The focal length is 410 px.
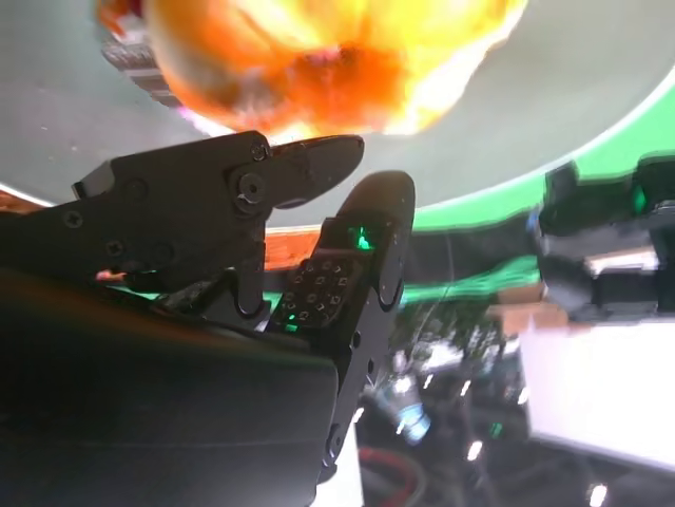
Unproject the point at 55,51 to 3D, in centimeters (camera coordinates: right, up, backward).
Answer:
(-9.7, 6.8, -13.7)

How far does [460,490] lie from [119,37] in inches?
205.50

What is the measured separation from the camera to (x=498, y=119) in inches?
7.33

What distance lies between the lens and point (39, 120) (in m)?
0.145

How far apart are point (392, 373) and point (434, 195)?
3.641ft

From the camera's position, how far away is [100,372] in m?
0.062

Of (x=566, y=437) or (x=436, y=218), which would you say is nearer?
(x=436, y=218)

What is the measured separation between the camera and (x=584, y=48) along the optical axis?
13.5 cm

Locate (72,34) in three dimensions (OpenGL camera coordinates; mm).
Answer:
(-92, 74, -138)

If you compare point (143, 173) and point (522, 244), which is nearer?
point (143, 173)

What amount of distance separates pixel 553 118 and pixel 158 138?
171mm

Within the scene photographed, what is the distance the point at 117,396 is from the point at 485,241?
1.167m

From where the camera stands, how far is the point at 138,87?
17.1cm

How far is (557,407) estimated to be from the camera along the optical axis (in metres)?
2.486

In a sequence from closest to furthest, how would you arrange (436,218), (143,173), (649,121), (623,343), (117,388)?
1. (117,388)
2. (143,173)
3. (649,121)
4. (436,218)
5. (623,343)

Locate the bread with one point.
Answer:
(326, 62)

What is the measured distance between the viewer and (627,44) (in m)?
0.119

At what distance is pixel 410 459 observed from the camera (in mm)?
4880
